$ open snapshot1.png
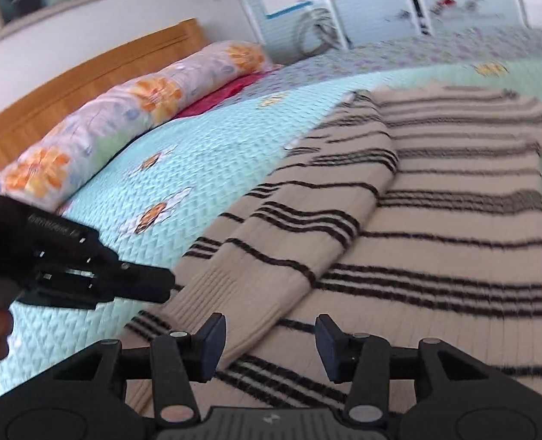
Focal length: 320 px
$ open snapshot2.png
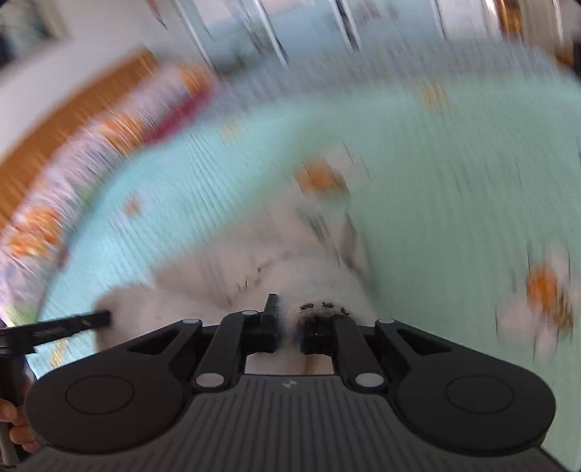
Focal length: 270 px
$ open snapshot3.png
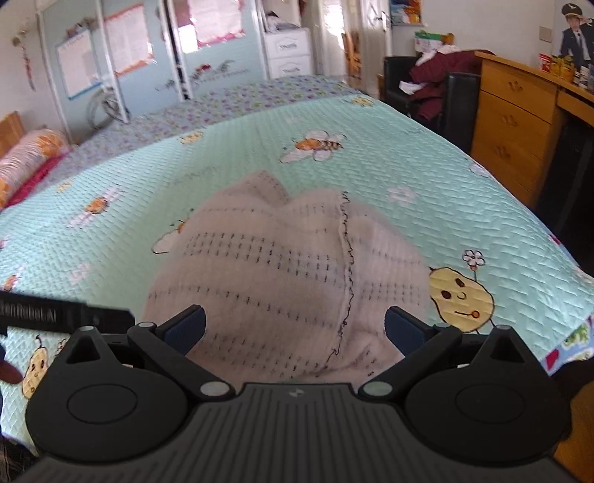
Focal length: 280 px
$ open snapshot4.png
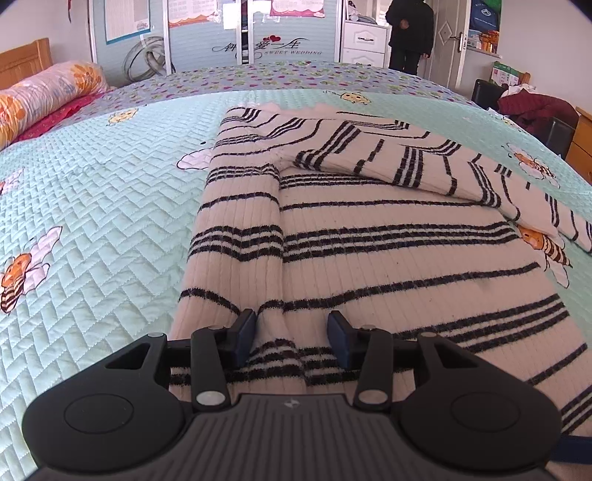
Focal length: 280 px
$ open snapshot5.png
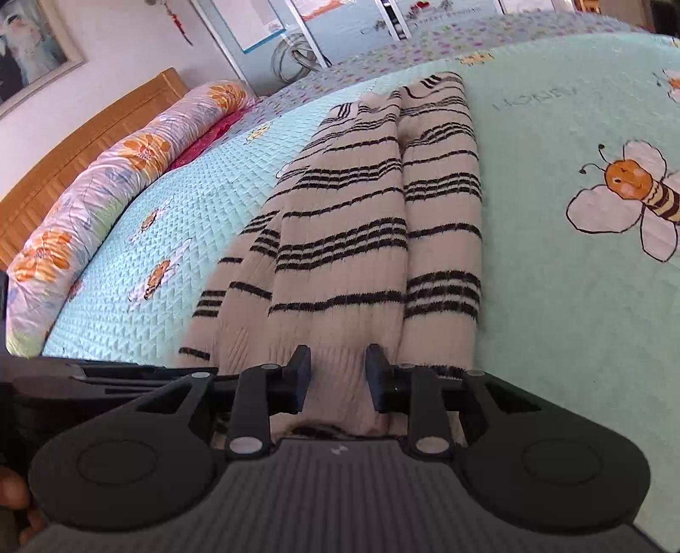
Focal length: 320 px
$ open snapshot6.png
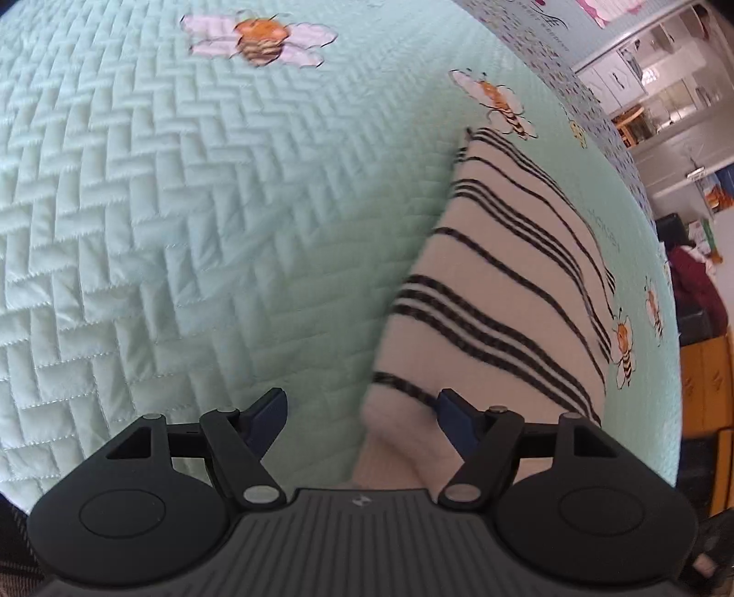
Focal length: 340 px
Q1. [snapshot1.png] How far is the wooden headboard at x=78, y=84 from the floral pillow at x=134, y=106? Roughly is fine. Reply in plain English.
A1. The segment joining the wooden headboard at x=78, y=84 and the floral pillow at x=134, y=106 has a length of 20 inches.

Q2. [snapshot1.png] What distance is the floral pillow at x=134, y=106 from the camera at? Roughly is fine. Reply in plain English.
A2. Seen from the camera, the floral pillow at x=134, y=106 lies at a depth of 42 inches.

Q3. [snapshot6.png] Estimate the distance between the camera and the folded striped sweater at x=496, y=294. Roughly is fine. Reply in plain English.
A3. Looking through the camera, the folded striped sweater at x=496, y=294 is about 8 inches away.

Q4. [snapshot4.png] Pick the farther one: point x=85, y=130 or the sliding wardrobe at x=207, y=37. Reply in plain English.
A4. Of point x=85, y=130 and the sliding wardrobe at x=207, y=37, the camera is farther from the sliding wardrobe at x=207, y=37.

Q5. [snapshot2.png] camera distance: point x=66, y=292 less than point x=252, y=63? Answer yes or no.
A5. yes

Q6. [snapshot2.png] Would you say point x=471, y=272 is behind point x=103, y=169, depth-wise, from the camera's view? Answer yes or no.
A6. no

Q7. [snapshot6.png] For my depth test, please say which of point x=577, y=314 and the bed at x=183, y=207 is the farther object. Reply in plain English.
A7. Between point x=577, y=314 and the bed at x=183, y=207, the greater distance from the camera belongs to point x=577, y=314.

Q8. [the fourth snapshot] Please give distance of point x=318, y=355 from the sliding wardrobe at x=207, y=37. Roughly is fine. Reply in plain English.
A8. A string stretched from point x=318, y=355 to the sliding wardrobe at x=207, y=37 would measure 93 inches.

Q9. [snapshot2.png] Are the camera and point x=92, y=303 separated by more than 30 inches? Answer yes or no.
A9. no

